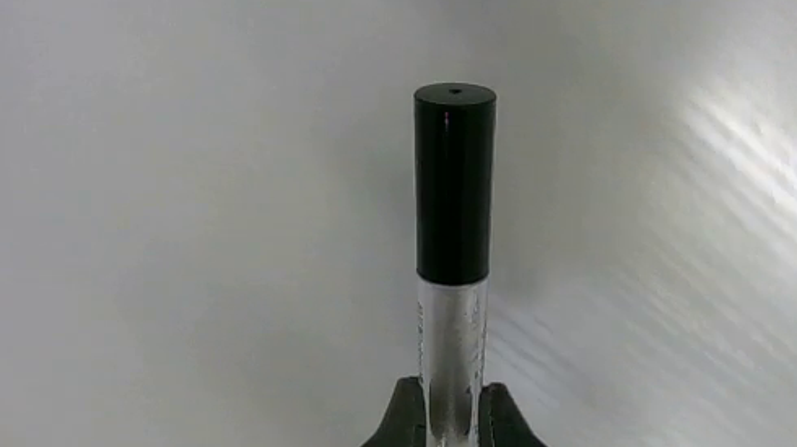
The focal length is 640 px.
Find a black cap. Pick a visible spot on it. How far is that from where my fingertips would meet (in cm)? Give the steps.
Where the fingertips would meet: pixel (455, 395), depth ≈ 14.9 cm
Black cap: pixel (452, 111), depth ≈ 10.1 cm
Forward = object depth - fingertip depth = 10.1 - 14.9 = -4.8 cm
Right of the fingertips ≈ 0.1 cm
Down from the fingertips ≈ -5.2 cm
Straight-line distance = √(forward² + right² + down²) = √((-4.8)² + 0.1² + (-5.2)²) = 7.1 cm
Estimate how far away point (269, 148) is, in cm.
19.3
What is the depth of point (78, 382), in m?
0.24
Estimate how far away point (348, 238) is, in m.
0.20
